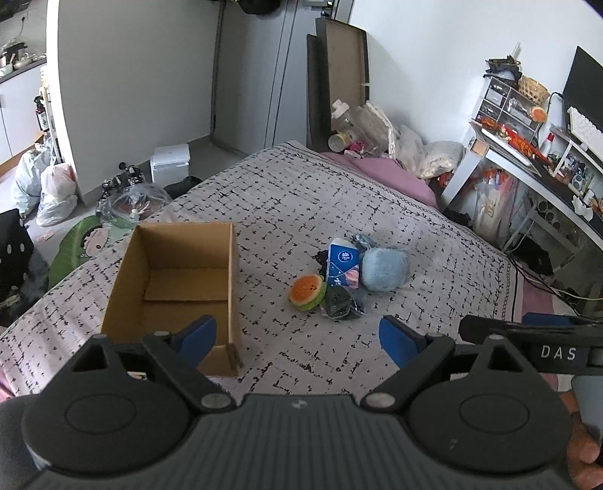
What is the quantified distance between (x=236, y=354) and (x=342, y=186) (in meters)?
0.484

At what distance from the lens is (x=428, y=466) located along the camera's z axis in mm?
37

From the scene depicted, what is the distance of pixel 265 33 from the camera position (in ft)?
3.475

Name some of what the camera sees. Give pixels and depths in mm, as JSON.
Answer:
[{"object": "dark crinkly bag", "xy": [339, 307], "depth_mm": 377}, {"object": "burger-shaped plush", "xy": [307, 292], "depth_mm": 397}, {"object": "fluffy light-blue plush", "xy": [384, 269], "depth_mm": 408}, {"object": "bed cover", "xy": [286, 203], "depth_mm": 582}, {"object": "blue tissue pack", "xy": [342, 265], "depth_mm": 435}]

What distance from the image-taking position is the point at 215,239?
1.311ft

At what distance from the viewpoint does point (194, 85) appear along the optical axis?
4.239ft

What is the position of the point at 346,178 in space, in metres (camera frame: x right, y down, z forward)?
(0.119, -0.183, 0.673)

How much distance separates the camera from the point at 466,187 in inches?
30.52

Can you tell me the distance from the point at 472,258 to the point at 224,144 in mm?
1524

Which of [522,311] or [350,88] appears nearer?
[522,311]

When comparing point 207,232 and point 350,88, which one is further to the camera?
point 350,88

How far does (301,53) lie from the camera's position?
1.048 m

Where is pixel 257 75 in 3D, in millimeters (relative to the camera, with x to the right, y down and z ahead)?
(-212, -909, 1229)

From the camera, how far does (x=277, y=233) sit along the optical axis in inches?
20.57

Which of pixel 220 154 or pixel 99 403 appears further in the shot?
pixel 220 154

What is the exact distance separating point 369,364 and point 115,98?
140.0 centimetres

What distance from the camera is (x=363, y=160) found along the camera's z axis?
2.590 feet

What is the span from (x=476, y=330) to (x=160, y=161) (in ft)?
4.614
